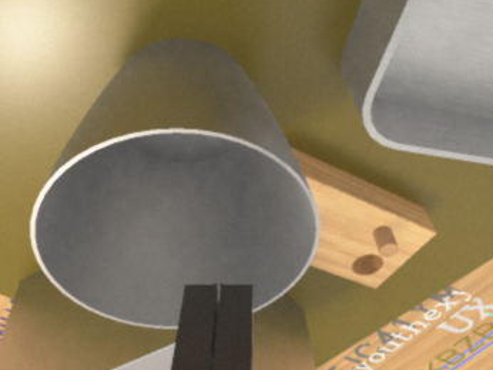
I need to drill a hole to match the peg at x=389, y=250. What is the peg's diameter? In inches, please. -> 0.4
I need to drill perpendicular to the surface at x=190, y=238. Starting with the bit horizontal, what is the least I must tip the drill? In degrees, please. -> 10
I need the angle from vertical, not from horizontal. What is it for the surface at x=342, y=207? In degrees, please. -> 90
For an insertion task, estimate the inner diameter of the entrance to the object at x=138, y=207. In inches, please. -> 3.2
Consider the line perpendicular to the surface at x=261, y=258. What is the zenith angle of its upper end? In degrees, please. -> 83
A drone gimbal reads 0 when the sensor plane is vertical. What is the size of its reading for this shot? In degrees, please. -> 48
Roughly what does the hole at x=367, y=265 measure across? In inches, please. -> 0.6
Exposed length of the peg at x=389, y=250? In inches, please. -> 0.4
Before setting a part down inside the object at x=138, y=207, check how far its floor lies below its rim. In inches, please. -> 2.9
